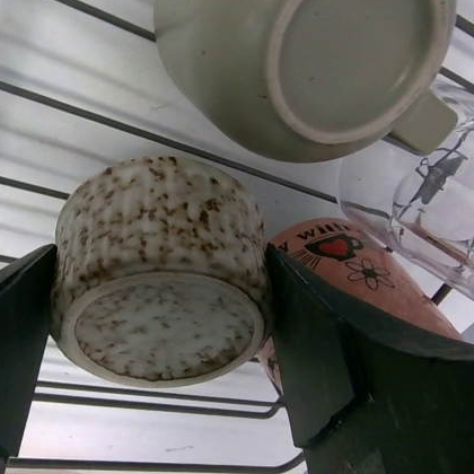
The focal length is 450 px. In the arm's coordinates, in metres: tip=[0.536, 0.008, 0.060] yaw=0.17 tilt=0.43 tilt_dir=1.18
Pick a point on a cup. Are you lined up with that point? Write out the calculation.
Cup: at (306, 40)
Spot straight below the gripper: (159, 256)
Gap right in the image ≈ 0.024 m
Gap up in the image ≈ 0.074 m
Image right, in the arm's axes = (cos(yaw), sin(yaw)) = (cos(0.17), sin(0.17)) = (0.986, 0.169)
Image up, in the arm's axes = (-sin(yaw), cos(yaw)) = (-0.169, 0.986)
Move = gap right × image right + gap up × image up = 0.024 × (0.986, 0.169) + 0.074 × (-0.169, 0.986) = (0.011, 0.077) m
Goal = tip + move = (0.536, 0.008) + (0.011, 0.077) = (0.547, 0.085) m
Length of the move = √(0.011² + 0.077²) = 0.078 m
Lined up (within 0.02 m)? 0.078 ≥ 0.02, so no
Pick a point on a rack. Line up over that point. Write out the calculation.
Rack: at (198, 405)
Spot straight below the gripper: (159, 256)
Gap right in the image ≈ 0.029 m
Gap up in the image ≈ -0.151 m
Image right, in the arm's axes = (cos(yaw), sin(yaw)) = (cos(0.17), sin(0.17)) = (0.986, 0.169)
Image up, in the arm's axes = (-sin(yaw), cos(yaw)) = (-0.169, 0.986)
Move = gap right × image right + gap up × image up = 0.029 × (0.986, 0.169) + (-0.151) × (-0.169, 0.986) = (0.054, -0.144) m
Goal = tip + move = (0.536, 0.008) + (0.054, -0.144) = (0.590, -0.136) m
Length of the move = √(0.054² + (-0.144)²) = 0.154 m
Lined up before the move (within 0.02 m)? 0.154 ≥ 0.02, so no
